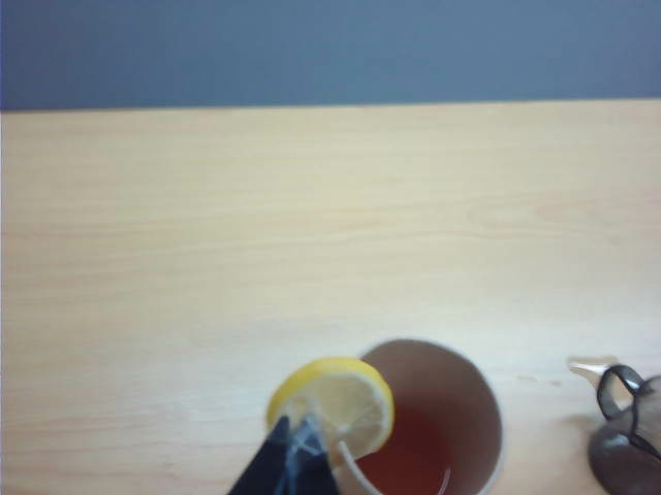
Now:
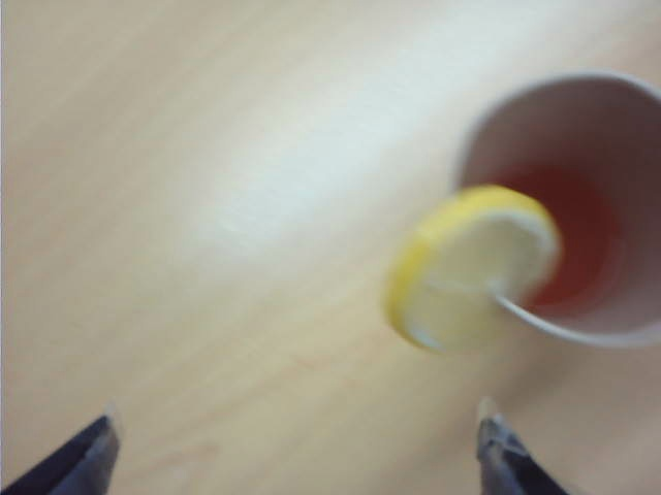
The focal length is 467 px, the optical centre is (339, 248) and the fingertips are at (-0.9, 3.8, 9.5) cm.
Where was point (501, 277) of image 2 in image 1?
[350, 428]
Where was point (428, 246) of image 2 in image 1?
[317, 370]
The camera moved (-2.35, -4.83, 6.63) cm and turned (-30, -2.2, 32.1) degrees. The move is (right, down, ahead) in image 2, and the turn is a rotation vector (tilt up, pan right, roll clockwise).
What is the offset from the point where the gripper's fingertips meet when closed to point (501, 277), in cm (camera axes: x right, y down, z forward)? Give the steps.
In image 1: (350, 428)
Lens distortion: small
With the camera's turn undone = (350, 428) rotated by (30, 2.2, -32.1) degrees = (390, 150)
Disparity in y = 150 - 277 = -127 px
Pixels from centre = 150 - 248 = -98 px
Depth = (focal length * move down - pixels from centre * move ahead) / disparity = (467 * (-4.83) - (-98) * 6.63) / (-127) = (-2255.61 - (-649.74)) / (-127) = -1605.87 / (-127) = 12.6 cm
Right of the camera = (x - centre x) * depth / focal length = (501 - 339) * 12.6 / 467 = 4.4 cm
Down from the camera = (y - centre y) * depth / focal length = (277 - 248) * 12.6 / 467 = 0.8 cm
From the fingertips = (right, down, depth) - fingertips = (4.4, 0.8, 12.6) - (-0.9, 3.8, 9.5) = (5.3, -3.0, 3.1) cm
If I closed now, would that point be between the fingertips? no
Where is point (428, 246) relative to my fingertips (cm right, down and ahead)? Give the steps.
In image 1: (317, 370)
Lens distortion: small
With the camera's turn undone = (317, 370) rotated by (30, 2.2, -32.1) degrees = (334, 121)
Disparity in y = 121 - 246 = -125 px
Pixels from centre = 121 - 248 = -127 px
Depth = (focal length * move down - pixels from centre * move ahead) / disparity = (467 * (-4.83) - (-127) * 6.63) / (-125) = (-2255.61 - (-842.01)) / (-125) = -1413.6 / (-125) = 11.3 cm
Right of the camera = (x - centre x) * depth / focal length = (428 - 339) * 11.3 / 467 = 2.2 cm
Down from the camera = (y - centre y) * depth / focal length = (246 - 248) * 11.3 / 467 = 0.0 cm
From the fingertips = (right, down, depth) - fingertips = (2.2, 0.0, 11.3) - (-0.9, 3.8, 9.5) = (3.1, -3.8, 1.8) cm
If I closed now, would that point be between the fingertips? no
